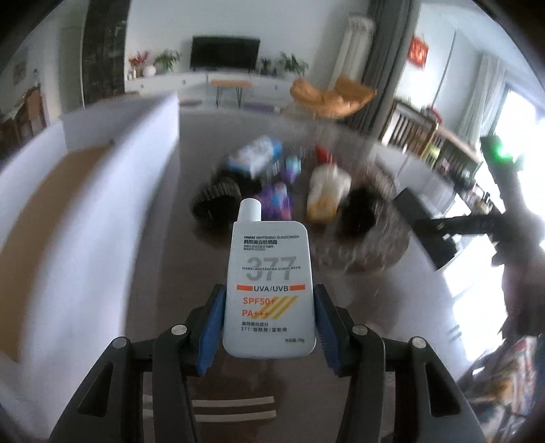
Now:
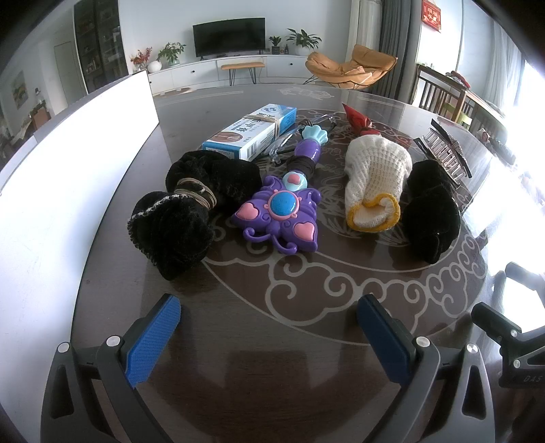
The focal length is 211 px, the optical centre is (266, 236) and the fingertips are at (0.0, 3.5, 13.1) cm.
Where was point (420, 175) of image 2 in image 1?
[355, 192]
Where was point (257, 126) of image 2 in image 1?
[258, 152]
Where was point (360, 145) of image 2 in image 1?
[319, 172]
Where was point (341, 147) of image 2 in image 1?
[308, 173]
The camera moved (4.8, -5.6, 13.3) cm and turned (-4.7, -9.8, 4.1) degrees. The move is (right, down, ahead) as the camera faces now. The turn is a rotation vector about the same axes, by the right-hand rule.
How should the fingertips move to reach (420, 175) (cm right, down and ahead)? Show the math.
Match in image 1: (355, 192)
Lens distortion: too large to triangulate
Depth by eye ≈ 14.6 cm
Right of the camera ≈ 13.8 cm
Down from the camera ≈ -5.5 cm
Offset = (right, down, depth) - fingertips = (13.8, -5.5, 14.6) - (0.0, 3.5, 13.1) = (13.8, -9.0, 1.5) cm
Would closing now pinch that exact spot? no
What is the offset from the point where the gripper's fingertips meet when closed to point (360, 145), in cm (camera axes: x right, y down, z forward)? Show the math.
Match in image 1: (319, 172)
Lens distortion: too large to triangulate
Depth by eye ≈ 15.2 cm
Right of the camera ≈ 7.9 cm
Down from the camera ≈ -7.7 cm
Offset = (right, down, depth) - fingertips = (7.9, -7.7, 15.2) - (0.0, 3.5, 13.1) = (7.9, -11.2, 2.1) cm
Would closing now pinch that exact spot? no
